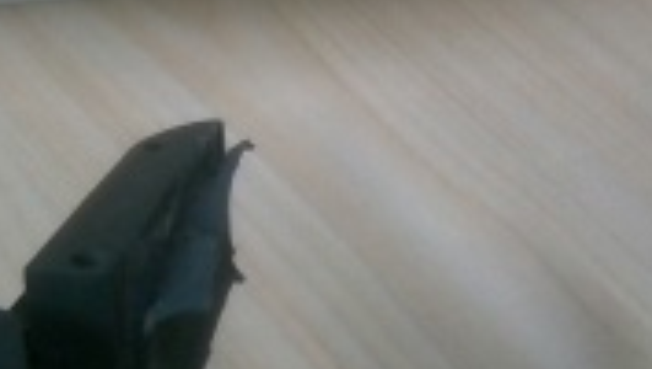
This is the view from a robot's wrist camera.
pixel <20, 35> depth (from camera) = 16.3 centimetres.
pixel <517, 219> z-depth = 13.8 centimetres.
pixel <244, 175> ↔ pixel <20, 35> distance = 5.7 centimetres.
